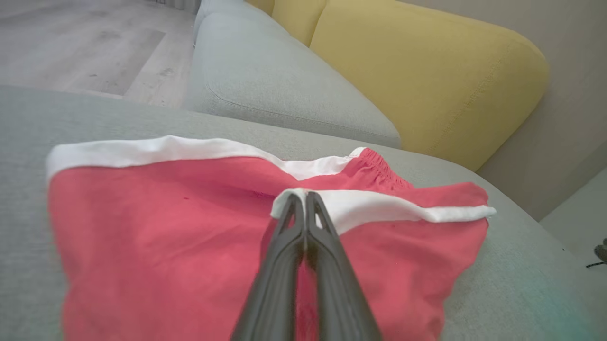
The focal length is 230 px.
**Which one is more in the foreground, the spot at pixel (326, 183) or the spot at pixel (171, 290)?**
The spot at pixel (171, 290).

**Can you tell how far the spot at pixel (476, 303) is from the camera in millimeters? No need to be exact.**
About 191 millimetres.

**Next, the distance between the spot at pixel (270, 59) and the spot at pixel (339, 269). Measure in millimeters. No need to be exact.**
About 702 millimetres.

**between the spot at pixel (270, 59) and the spot at pixel (234, 259) which is further from camera**
The spot at pixel (270, 59).

**Can you tell how far the spot at pixel (525, 92) is from the camera in millimeters? No need to be exact.**
About 584 millimetres.

